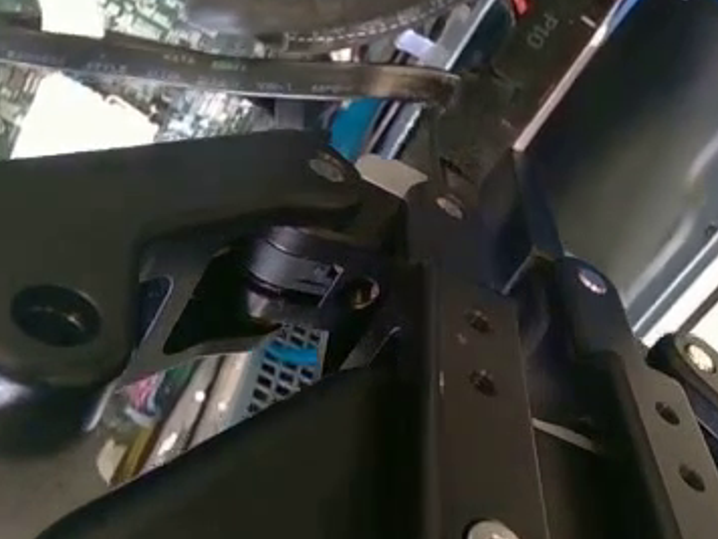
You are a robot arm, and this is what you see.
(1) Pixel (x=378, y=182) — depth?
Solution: 12.1 cm from the camera.
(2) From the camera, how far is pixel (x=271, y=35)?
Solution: About 12.1 cm.
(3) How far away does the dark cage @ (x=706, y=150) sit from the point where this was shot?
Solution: Estimated at 19.3 cm.
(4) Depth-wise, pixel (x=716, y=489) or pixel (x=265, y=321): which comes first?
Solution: Pixel (x=716, y=489), by the look of it.
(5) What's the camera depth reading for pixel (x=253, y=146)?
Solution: About 10.8 cm from the camera.
